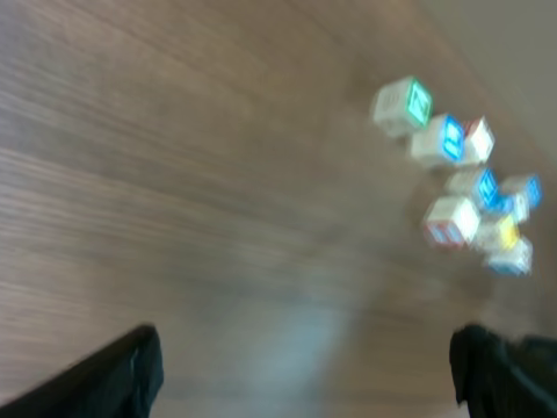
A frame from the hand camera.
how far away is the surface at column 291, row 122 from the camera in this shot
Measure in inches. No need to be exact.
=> ~9 inches
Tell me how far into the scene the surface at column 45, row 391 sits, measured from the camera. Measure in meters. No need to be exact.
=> ~0.06 meters
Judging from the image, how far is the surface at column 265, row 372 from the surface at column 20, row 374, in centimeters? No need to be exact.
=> ~11 centimeters
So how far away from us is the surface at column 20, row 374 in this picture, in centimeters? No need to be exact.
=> ~15 centimeters
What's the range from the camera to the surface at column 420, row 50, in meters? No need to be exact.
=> ~0.34 meters
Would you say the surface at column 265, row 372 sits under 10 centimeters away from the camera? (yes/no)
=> no
